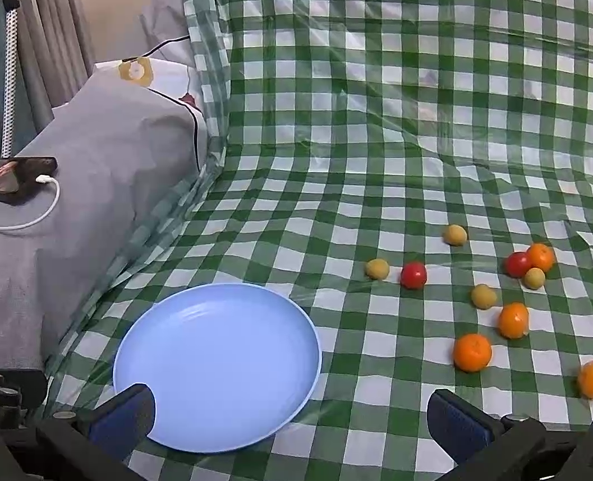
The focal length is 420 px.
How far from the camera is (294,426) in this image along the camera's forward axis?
1.097 feet

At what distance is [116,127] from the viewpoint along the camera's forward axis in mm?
524

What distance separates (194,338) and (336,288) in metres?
0.169

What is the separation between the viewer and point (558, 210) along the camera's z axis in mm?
556

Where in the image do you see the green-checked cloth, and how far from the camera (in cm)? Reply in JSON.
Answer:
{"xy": [407, 140], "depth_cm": 66.0}

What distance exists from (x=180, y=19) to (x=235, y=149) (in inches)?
10.70

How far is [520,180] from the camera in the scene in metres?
0.604

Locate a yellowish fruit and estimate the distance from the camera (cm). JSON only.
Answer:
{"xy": [376, 269], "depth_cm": 47.9}

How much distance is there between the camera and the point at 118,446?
0.312 ft

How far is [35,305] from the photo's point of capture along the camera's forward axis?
360mm

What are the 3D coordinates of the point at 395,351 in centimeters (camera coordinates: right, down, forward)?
(9.7, 10.7, 39.4)

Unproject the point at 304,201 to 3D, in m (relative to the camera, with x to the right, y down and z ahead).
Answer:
(0.012, -0.057, 0.610)

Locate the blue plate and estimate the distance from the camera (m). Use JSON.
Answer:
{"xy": [272, 409], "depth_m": 0.341}

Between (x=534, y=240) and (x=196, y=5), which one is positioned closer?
(x=534, y=240)

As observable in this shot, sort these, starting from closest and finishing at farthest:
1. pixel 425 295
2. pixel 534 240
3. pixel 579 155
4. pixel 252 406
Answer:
1. pixel 252 406
2. pixel 425 295
3. pixel 534 240
4. pixel 579 155

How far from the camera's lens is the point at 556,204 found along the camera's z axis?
0.564m

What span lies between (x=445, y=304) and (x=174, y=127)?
45.3cm

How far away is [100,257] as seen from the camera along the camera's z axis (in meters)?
0.462

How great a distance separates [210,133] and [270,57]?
0.172 meters

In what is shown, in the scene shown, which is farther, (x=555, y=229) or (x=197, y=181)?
(x=197, y=181)
